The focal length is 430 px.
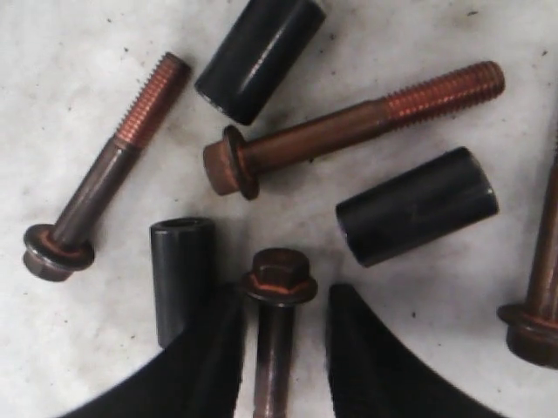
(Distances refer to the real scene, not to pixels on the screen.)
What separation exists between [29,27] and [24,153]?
39 mm

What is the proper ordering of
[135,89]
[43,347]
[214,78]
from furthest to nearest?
[43,347], [135,89], [214,78]

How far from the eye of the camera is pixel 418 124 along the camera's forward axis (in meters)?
0.111

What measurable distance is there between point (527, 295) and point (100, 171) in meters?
0.115

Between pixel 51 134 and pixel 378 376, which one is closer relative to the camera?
pixel 378 376

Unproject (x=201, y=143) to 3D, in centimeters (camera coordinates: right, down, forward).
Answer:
(-2.3, -1.4, 12.5)

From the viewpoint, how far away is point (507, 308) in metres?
0.104

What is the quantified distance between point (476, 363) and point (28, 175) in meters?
0.145

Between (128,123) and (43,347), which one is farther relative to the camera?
(43,347)

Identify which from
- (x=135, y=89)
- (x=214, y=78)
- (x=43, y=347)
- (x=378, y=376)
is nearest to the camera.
(x=378, y=376)

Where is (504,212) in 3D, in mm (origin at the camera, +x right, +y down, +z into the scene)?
(56, 6, 109)

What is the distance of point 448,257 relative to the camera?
11.4 cm

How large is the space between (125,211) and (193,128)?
0.114ft

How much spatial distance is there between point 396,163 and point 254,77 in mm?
43

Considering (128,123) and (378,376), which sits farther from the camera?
(128,123)

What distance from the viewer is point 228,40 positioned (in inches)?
4.14

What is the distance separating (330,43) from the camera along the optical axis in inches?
4.45

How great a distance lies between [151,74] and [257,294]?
6.6 centimetres

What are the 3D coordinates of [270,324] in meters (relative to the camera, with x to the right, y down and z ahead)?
(-0.002, 0.036, 0.116)

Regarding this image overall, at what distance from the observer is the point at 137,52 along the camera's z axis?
0.412 feet

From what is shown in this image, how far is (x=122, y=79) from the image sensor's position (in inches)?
5.03

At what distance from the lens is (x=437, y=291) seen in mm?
116

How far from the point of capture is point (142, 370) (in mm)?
74
